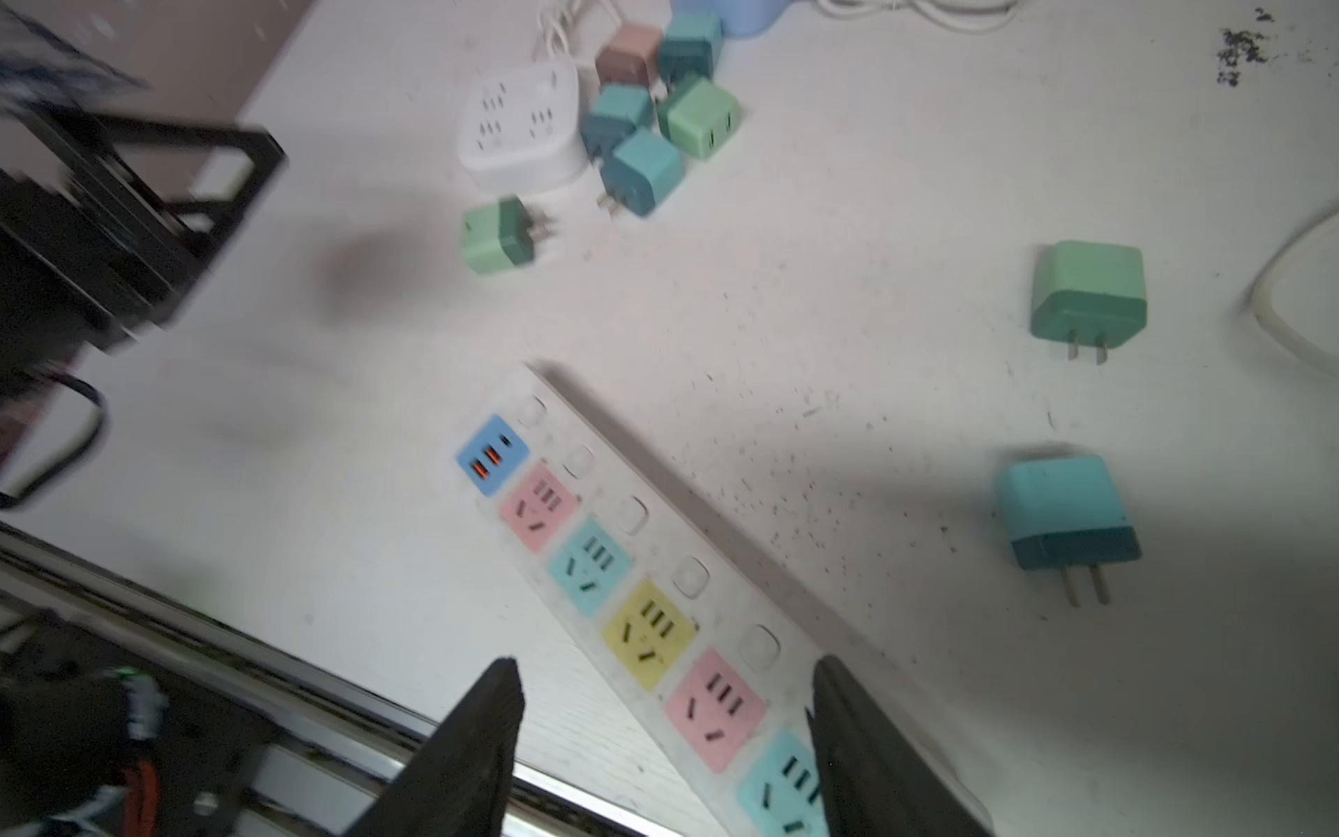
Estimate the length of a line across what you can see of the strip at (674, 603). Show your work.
Real span ≈ 8.0 cm
Opposite edges: (595, 667), (730, 560)
Span in the image = √((730 − 595)² + (667 − 560)²) = 172 px
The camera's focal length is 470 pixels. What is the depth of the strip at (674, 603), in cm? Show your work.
Depth = focal length × real span ÷ span in the image = 470 × 8.0 ÷ 172 = 21.9 cm
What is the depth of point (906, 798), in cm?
6.1
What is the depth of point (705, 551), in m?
0.23
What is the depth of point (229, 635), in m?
0.30
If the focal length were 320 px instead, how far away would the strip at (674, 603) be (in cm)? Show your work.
Depth = focal length × real span ÷ span in the image = 320 × 8.0 ÷ 172 = 14.9 cm
